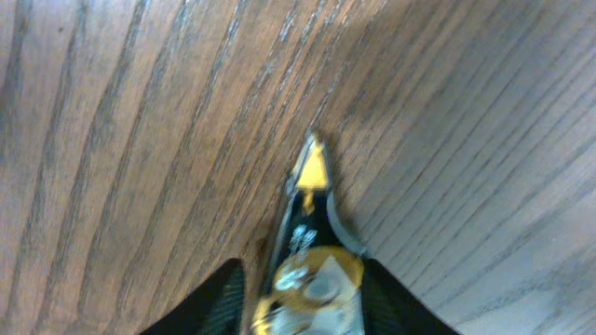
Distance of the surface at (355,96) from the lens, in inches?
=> 3.2
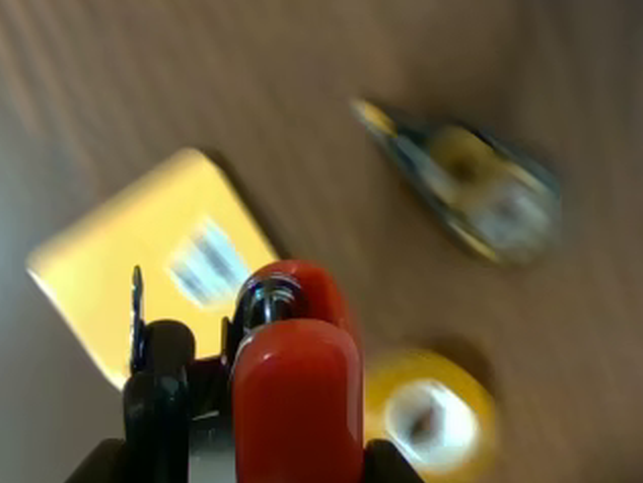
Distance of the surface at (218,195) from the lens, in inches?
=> 9.9
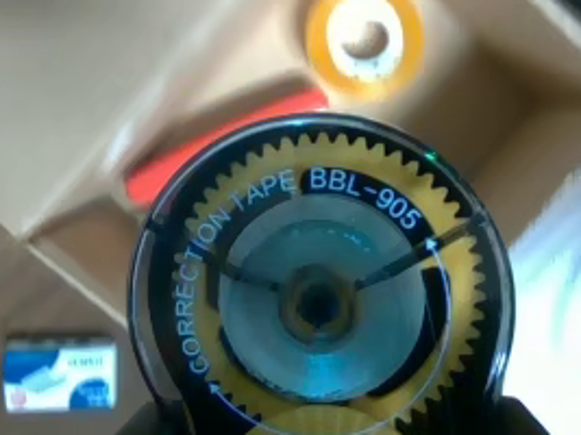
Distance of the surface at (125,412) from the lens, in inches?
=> 14.8
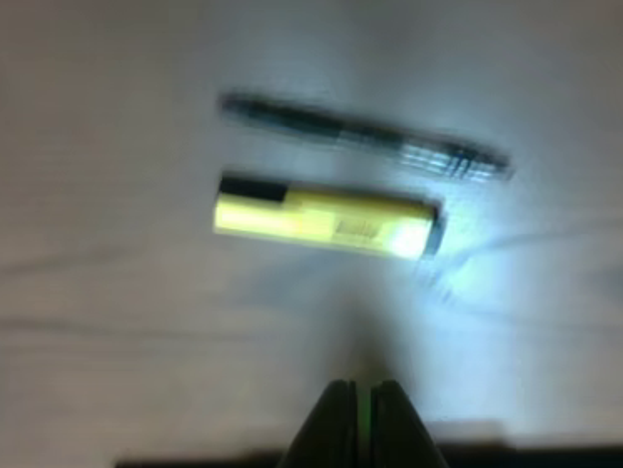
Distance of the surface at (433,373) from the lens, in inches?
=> 13.8
